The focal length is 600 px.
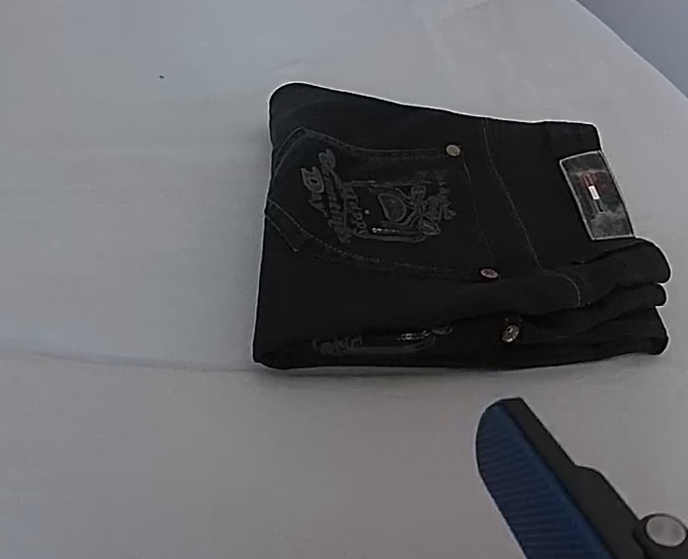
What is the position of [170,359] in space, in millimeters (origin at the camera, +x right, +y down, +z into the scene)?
(-87, 41, 296)

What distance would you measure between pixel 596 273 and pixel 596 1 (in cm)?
250.5

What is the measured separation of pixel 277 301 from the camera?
11.97 inches

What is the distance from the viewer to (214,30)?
2.042 feet

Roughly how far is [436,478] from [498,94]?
412 mm

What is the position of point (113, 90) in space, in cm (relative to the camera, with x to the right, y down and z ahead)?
(-20.6, -17.2, 50.1)

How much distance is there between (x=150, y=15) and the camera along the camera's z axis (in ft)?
2.135

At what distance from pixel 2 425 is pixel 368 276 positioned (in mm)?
201

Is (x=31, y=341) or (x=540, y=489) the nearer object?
(x=540, y=489)

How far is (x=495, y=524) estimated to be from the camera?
0.826ft

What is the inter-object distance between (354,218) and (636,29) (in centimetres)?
222.7

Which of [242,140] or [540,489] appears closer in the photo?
[540,489]

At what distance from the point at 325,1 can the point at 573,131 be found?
0.419 m

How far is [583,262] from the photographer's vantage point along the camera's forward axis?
0.349m

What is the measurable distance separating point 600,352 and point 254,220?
0.230 m

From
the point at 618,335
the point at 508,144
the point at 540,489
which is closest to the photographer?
the point at 540,489

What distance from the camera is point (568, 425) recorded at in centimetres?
29.5

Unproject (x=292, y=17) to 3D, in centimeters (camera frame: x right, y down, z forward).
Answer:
(-5.3, -31.0, 66.9)

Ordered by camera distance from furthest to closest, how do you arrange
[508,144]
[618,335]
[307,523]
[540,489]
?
1. [508,144]
2. [618,335]
3. [307,523]
4. [540,489]

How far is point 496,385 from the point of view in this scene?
0.310m

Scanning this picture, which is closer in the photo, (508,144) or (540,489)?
(540,489)

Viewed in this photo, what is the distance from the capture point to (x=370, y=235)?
1.144 ft

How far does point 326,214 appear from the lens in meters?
0.351
